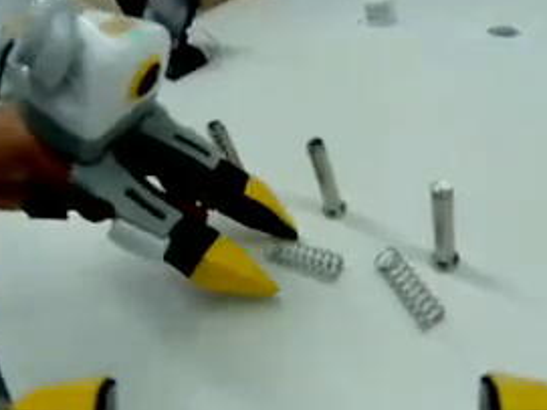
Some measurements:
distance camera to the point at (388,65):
42.7 centimeters
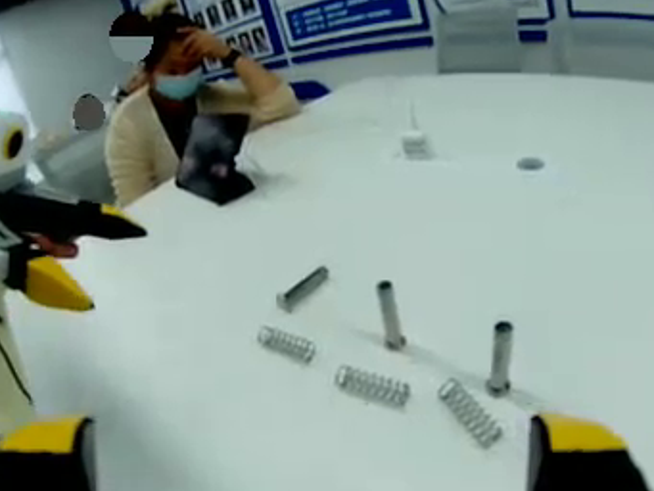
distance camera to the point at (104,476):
23.5 centimeters
